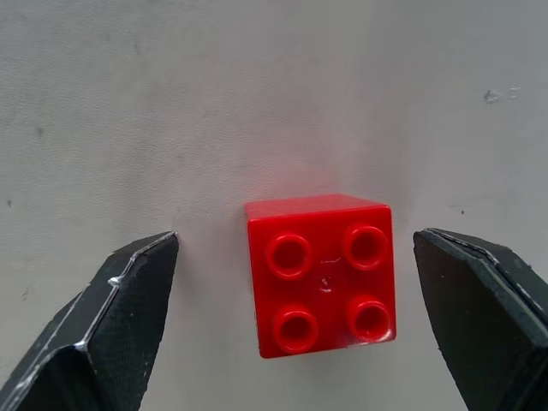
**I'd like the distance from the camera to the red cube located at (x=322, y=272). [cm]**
~8.3 cm

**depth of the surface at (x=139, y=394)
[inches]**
~2.8 in

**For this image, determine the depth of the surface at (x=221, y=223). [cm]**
~10.5 cm

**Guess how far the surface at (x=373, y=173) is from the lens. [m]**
~0.107 m

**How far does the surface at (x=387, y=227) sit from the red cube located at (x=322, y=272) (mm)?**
~20 mm

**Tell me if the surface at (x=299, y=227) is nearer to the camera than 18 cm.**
yes

